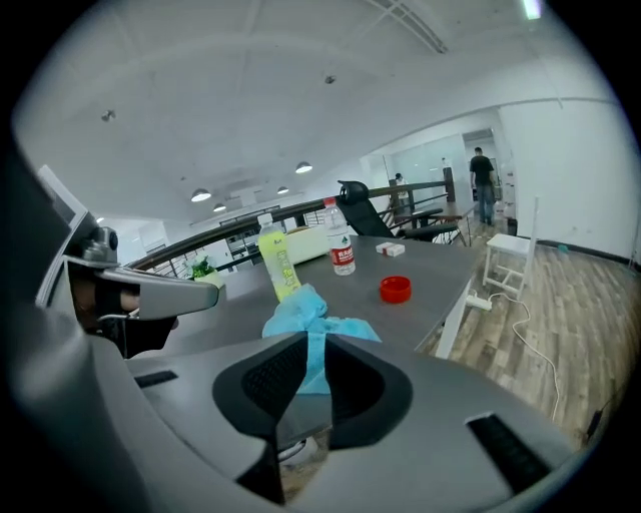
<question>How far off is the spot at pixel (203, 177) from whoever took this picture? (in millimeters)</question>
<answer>Somewhere near 3320 mm.</answer>
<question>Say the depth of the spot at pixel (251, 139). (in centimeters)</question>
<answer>Its depth is about 288.0 cm.</answer>
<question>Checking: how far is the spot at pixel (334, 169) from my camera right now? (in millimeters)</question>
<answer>4455 mm, roughly.</answer>
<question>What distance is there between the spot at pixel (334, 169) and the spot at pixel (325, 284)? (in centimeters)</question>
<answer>That's roughly 497.2 cm.</answer>
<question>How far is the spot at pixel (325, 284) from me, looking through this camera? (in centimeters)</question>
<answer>Depth: 42.4 cm.</answer>
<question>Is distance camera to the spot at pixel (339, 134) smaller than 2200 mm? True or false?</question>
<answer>false</answer>
